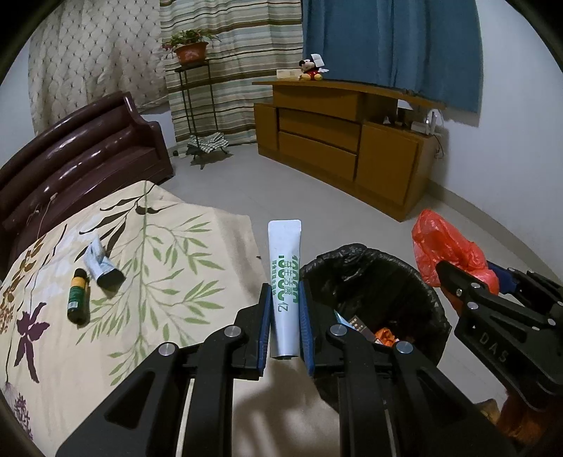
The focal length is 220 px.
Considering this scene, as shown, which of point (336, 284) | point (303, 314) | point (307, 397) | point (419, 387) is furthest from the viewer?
point (336, 284)

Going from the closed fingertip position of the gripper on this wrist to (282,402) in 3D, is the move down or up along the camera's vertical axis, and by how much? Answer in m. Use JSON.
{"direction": "down", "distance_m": 0.070}

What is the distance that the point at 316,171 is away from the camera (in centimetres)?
144.2

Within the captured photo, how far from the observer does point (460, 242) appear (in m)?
0.122

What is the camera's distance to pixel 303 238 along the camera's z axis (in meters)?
1.066

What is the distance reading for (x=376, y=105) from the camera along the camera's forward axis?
941 millimetres

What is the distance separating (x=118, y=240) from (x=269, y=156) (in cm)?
168.9

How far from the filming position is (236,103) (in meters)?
1.760

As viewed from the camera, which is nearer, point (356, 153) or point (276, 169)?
point (356, 153)

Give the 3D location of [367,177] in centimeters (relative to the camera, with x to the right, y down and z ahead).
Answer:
(46.8, -33.4, 113.5)

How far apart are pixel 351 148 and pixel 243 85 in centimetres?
131.6

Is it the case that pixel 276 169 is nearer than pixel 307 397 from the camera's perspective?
No

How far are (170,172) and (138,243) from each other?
1.743 metres

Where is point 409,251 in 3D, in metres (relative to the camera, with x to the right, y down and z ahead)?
(0.626, 0.076, 0.953)

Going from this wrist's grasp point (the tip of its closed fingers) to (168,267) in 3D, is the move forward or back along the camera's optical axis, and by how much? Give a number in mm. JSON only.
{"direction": "forward", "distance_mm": 57}

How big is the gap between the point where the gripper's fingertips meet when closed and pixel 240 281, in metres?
0.063

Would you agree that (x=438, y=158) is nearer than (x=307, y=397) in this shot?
No

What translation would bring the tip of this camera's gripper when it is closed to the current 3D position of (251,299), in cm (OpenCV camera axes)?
(-2.7, 1.7, 4.1)

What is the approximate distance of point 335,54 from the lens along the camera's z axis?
120.1 centimetres

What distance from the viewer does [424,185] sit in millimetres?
1194

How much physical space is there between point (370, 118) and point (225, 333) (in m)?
1.228

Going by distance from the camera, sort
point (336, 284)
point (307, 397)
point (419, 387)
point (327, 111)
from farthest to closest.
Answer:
point (327, 111) > point (336, 284) > point (307, 397) > point (419, 387)

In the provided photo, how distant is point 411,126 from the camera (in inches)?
35.22

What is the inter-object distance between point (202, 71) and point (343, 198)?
5.421 feet

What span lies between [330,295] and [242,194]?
117.2cm

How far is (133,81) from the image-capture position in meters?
1.329

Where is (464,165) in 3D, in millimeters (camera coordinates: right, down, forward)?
(1204, -479, 1014)
